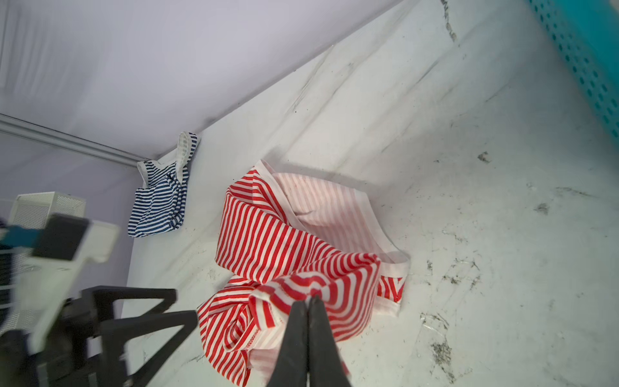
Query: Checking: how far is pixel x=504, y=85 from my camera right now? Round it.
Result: 20 cm
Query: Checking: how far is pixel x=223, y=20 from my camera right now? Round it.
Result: 34 cm
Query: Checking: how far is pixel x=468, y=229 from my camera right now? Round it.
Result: 20 cm
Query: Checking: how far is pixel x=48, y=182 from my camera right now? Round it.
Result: 55 cm
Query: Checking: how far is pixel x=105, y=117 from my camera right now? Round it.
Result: 52 cm
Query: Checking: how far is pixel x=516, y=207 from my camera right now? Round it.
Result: 18 cm
